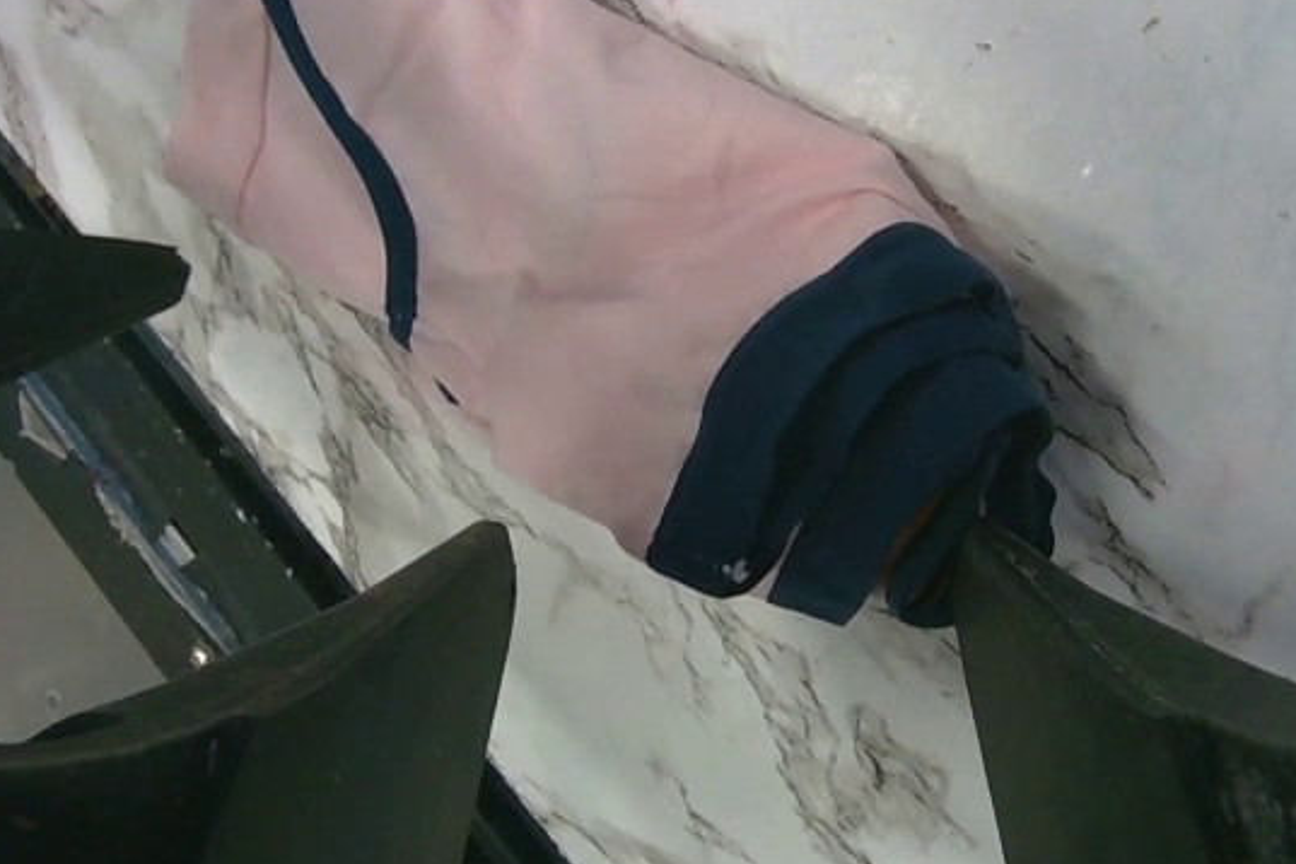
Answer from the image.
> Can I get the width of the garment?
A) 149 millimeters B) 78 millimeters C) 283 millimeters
B
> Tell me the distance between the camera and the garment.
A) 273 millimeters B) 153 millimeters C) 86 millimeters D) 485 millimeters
B
